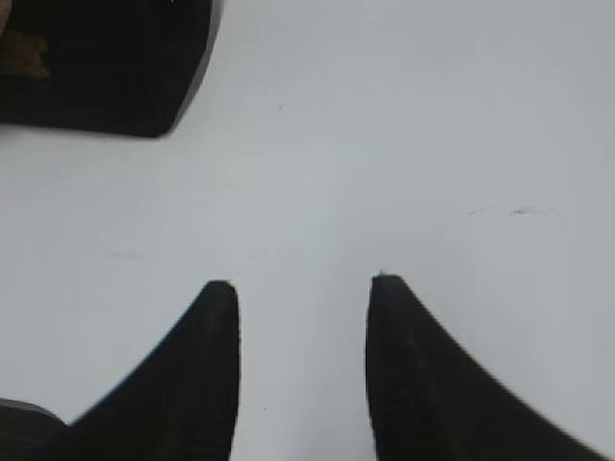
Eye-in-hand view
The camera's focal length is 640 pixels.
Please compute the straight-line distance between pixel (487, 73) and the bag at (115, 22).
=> ~256 mm
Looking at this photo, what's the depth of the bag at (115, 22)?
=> ~365 mm
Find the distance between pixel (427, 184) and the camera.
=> ~409 mm
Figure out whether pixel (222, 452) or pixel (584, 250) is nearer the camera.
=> pixel (222, 452)
